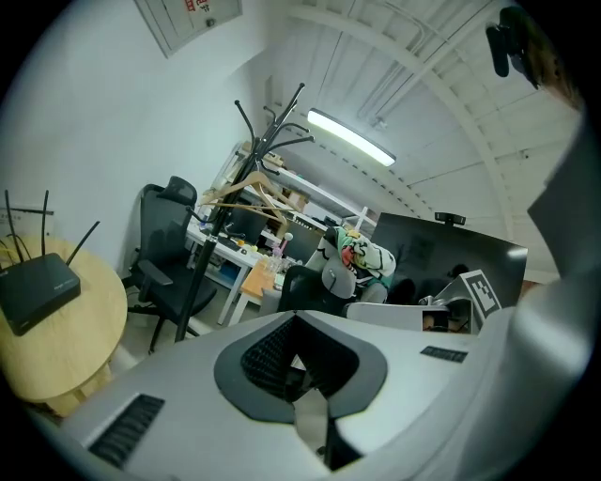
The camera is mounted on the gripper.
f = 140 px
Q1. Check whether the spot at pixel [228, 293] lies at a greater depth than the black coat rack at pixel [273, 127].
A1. Yes

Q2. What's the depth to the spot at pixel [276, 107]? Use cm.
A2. 187 cm

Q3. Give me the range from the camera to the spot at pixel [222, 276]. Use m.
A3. 1.82 m

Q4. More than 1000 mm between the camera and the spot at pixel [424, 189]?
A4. Yes

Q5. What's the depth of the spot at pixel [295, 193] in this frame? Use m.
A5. 2.18 m

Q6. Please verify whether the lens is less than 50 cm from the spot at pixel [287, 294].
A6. No

